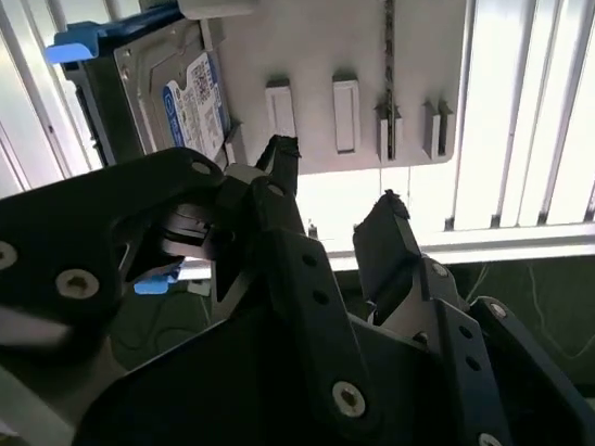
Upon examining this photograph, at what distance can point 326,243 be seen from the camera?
15.15 inches

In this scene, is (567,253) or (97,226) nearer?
(97,226)

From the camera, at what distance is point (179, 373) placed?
6.5cm

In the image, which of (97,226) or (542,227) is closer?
(97,226)

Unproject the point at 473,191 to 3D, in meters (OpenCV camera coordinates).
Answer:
(0.146, -0.026, 0.353)

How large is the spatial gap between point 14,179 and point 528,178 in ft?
1.397

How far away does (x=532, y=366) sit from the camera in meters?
0.096

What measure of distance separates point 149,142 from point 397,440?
152 millimetres

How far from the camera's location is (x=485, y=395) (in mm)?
76

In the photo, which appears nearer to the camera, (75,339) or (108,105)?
(75,339)

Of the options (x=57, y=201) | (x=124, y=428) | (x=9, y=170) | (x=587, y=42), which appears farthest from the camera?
(x=9, y=170)

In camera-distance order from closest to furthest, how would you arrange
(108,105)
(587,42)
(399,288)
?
(399,288) → (108,105) → (587,42)

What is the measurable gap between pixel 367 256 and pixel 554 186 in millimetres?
281

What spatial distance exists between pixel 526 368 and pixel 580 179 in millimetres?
311

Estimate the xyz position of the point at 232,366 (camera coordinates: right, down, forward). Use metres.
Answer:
(-0.010, 0.023, 0.070)

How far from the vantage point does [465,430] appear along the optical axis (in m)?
0.067

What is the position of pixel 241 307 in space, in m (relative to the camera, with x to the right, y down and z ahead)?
(-0.012, 0.018, 0.095)

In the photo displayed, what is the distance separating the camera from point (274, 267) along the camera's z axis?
0.282ft

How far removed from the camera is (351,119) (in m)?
0.307

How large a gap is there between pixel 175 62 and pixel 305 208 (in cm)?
18.4

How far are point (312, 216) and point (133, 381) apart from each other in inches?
12.34

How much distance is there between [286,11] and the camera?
0.908ft

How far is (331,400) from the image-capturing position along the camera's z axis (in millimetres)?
62
